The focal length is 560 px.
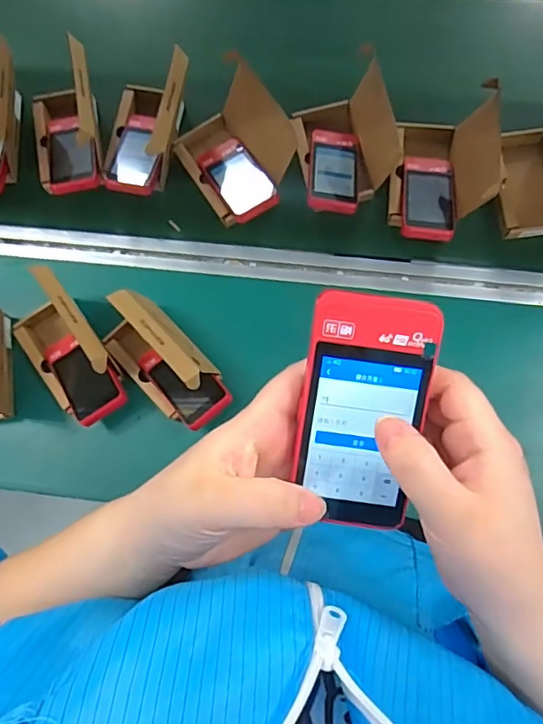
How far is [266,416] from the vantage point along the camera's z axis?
0.29m

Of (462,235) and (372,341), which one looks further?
(462,235)

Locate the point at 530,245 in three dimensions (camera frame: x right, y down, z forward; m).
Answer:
(0.346, -0.156, 0.748)

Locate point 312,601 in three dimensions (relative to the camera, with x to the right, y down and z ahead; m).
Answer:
(0.019, 0.110, 0.259)

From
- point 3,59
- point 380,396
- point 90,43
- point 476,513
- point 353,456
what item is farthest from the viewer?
point 90,43

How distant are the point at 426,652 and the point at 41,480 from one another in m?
0.56

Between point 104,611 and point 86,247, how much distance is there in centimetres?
57.6

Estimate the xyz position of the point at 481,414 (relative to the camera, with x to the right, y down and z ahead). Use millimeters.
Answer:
(102, 26, 274)

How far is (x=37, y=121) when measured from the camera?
2.559ft

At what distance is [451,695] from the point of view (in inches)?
10.13

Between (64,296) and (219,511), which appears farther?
(64,296)

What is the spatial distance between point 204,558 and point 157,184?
0.59 meters

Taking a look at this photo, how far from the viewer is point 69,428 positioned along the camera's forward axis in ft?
2.32

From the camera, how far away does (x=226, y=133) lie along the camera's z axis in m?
0.78

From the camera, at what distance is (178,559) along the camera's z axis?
11.87 inches

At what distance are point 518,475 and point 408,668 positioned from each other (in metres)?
0.10

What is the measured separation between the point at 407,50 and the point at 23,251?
0.66 meters

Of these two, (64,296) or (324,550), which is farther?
(64,296)

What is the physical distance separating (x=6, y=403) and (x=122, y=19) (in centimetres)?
63.4

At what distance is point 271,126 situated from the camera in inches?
28.24

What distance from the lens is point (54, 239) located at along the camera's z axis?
77.4 centimetres

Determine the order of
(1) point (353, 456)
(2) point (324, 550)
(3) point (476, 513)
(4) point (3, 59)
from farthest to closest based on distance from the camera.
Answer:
1. (4) point (3, 59)
2. (2) point (324, 550)
3. (1) point (353, 456)
4. (3) point (476, 513)

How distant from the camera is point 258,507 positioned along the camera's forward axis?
0.849 ft
